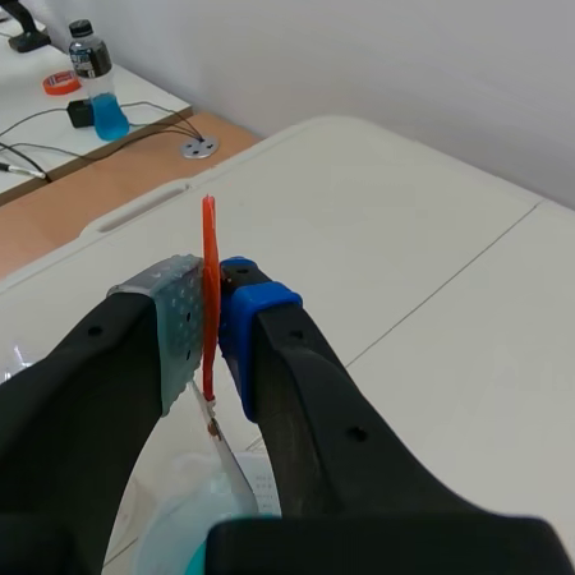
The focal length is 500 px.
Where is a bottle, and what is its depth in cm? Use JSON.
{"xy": [91, 60], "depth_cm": 89.8}
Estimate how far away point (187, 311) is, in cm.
11.4
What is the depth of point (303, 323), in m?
0.096
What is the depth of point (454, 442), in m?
0.319
